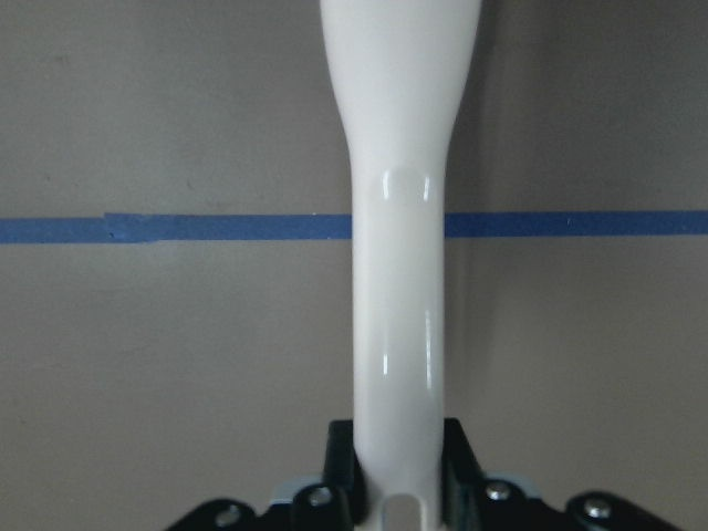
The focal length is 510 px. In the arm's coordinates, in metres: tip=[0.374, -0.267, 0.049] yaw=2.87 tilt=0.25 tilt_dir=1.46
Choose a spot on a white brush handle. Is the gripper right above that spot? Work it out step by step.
White brush handle: pixel (399, 54)
Going straight down, the gripper lands at: (395, 454)
Offset right in the image ≈ 0.000 m
Offset up in the image ≈ 0.116 m
Image right, in the arm's axes = (cos(yaw), sin(yaw)) = (cos(2.87), sin(2.87)) = (-0.963, 0.268)
Image up, in the arm's axes = (-sin(yaw), cos(yaw)) = (-0.268, -0.963)
Move = offset right · image right + offset up · image up = 0.000 · (-0.963, 0.268) + 0.116 · (-0.268, -0.963) = (-0.031, -0.112) m
Goal = tip + move = (0.374, -0.267) + (-0.031, -0.112) = (0.343, -0.379) m
Length of the move = √((-0.031)² + (-0.112)²) = 0.116 m
Lined up (within 0.02 m)? 0.116 ≥ 0.02, so no
